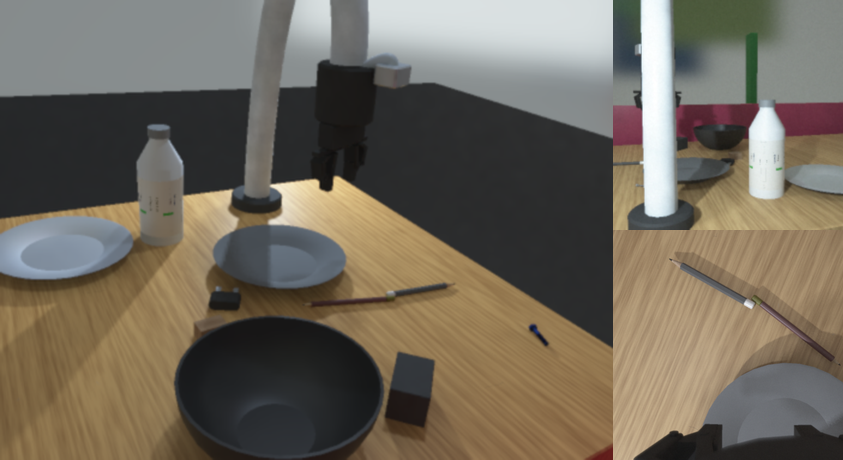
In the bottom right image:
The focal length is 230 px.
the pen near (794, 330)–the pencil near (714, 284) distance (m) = 0.104
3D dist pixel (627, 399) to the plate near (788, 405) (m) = 0.186
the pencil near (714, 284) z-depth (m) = 0.264
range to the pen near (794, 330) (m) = 0.258
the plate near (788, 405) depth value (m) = 0.261
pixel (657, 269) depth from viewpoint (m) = 0.276
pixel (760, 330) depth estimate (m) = 0.267
